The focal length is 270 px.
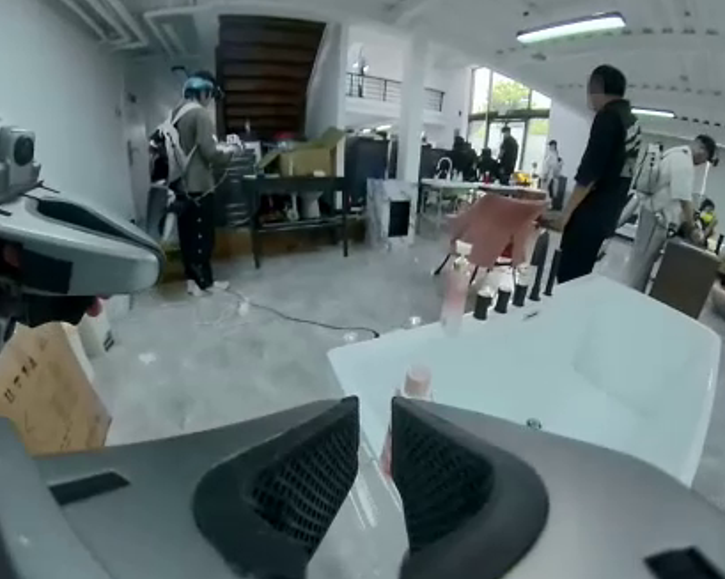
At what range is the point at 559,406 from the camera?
0.98m

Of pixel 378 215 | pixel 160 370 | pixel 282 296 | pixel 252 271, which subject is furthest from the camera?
pixel 378 215

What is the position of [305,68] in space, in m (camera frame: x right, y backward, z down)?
(-0.851, -3.059, -3.108)

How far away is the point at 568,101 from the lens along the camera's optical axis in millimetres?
3518

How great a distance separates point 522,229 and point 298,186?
77.90 inches

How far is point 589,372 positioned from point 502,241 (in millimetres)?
1075

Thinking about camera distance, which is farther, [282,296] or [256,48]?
[256,48]

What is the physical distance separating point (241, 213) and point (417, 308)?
224.1 centimetres

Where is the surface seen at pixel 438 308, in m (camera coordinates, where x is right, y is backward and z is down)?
(0.573, -1.970, 0.151)

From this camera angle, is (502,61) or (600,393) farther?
(502,61)

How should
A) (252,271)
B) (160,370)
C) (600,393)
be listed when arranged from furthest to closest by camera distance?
(252,271), (160,370), (600,393)

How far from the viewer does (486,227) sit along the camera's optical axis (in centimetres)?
180.6

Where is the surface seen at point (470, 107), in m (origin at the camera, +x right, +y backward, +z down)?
(2.544, -5.258, -4.343)

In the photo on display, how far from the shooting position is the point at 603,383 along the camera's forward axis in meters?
1.02

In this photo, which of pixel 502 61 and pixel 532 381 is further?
pixel 502 61

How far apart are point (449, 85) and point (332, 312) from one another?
6536 millimetres

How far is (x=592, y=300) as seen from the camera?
1094 millimetres

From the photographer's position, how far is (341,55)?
2447mm

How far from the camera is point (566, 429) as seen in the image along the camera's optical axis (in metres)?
0.87

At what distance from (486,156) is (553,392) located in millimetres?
4325

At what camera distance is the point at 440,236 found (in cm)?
369.5

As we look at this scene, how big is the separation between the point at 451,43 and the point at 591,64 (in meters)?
2.10

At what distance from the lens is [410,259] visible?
285.7 cm
